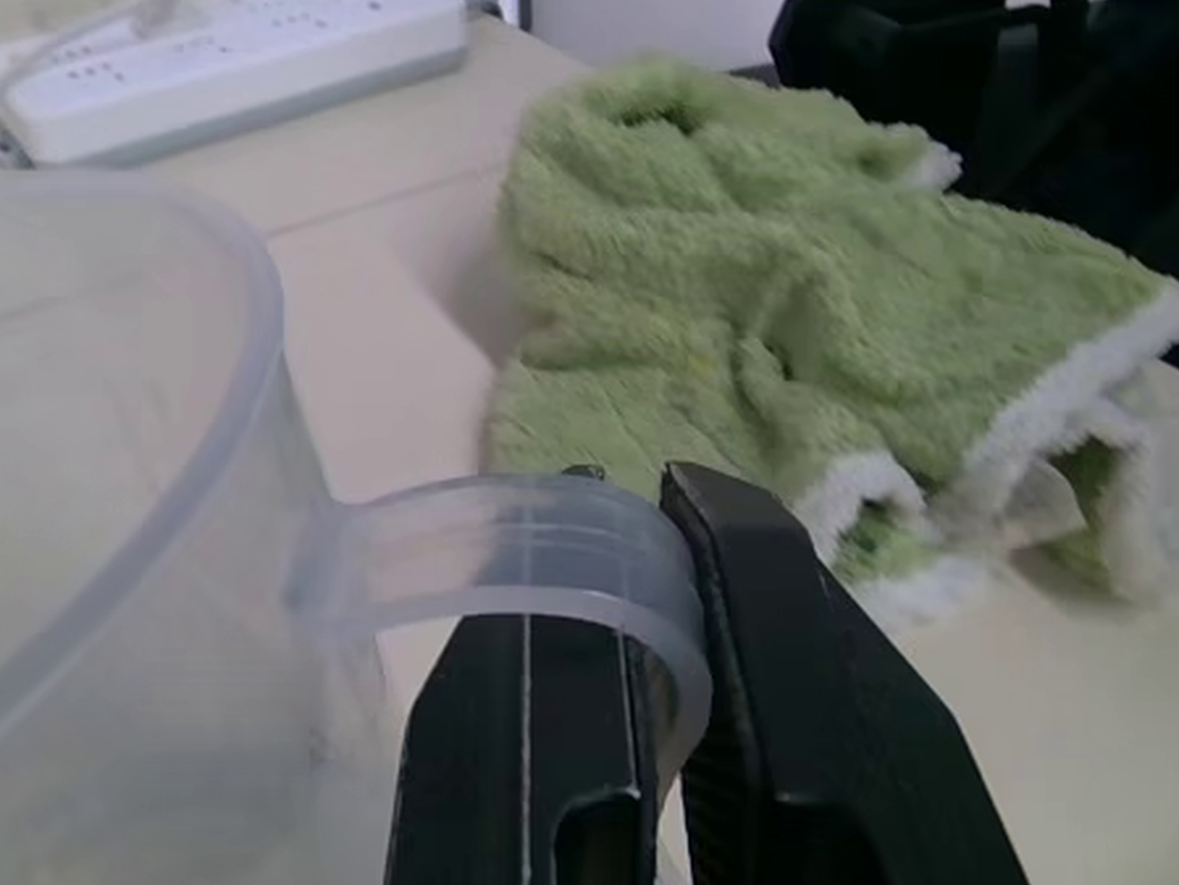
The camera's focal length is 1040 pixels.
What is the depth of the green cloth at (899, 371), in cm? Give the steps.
Physical size: about 14.4 cm
Opposite edges: (501, 220), (1154, 469)
Apparent size = sqrt((1154 - 501)^2 + (469 - 220)^2) = 699 px
Distance from the camera = focal length * physical size / apparent size = 1040 * 14.4 / 699 = 21.4 cm
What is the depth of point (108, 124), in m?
0.378
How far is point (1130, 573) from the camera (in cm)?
19.5
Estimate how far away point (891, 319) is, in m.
0.222
